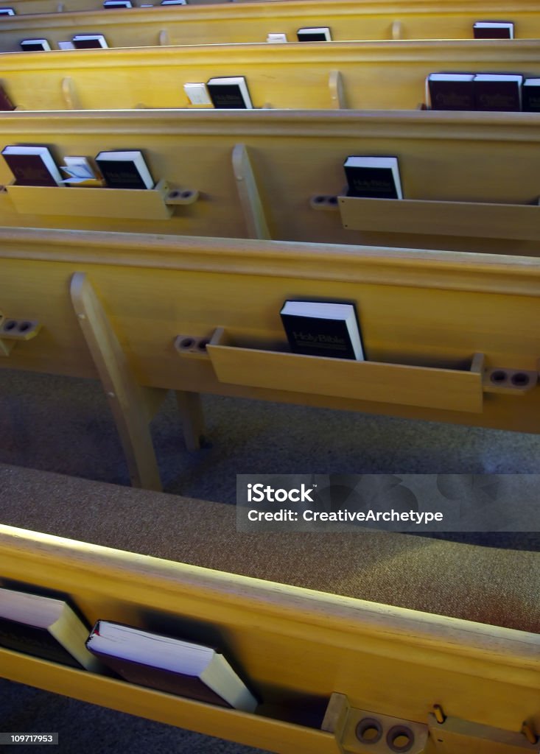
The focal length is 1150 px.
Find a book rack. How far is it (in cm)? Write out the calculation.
Position in the image: (342, 375)
Edge pixels: (180, 352), (501, 381)
Size in pixels = √((501 - 180)² + (381 - 352)²) = 322 px
Physical size ≈ 64.0 cm
Depth = focal length · physical size / size in pixels = 1150 · 64.0 / 322 = 228.6 cm
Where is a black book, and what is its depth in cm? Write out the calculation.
Position in the image: (323, 328)
Edge pixels: (280, 313), (361, 342)
Size in pixels = √((361 - 280)² + (342 - 313)²) = 86 px
Physical size ≈ 16.6 cm
Depth = focal length · physical size / size in pixels = 1150 · 16.6 / 86 = 222.0 cm
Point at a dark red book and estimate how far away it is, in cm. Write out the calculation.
Position in the image: (498, 92)
Edge pixels: (474, 92), (520, 91)
Size in pixels = √((520 - 474)² + (92 - 91)²) = 46 px
Physical size ≈ 11.7 cm
Depth = focal length · physical size / size in pixels = 1150 · 11.7 / 46 = 292.5 cm
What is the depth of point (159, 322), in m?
2.395
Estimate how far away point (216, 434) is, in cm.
300.0
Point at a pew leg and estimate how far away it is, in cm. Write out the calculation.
Position in the image: (118, 383)
Edge pixels: (77, 272), (156, 490)
Size in pixels = √((156 - 77)² + (490 - 272)²) = 232 px
Physical size ≈ 50.4 cm
Depth = focal length · physical size / size in pixels = 1150 · 50.4 / 232 = 249.8 cm
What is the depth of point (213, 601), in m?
1.606
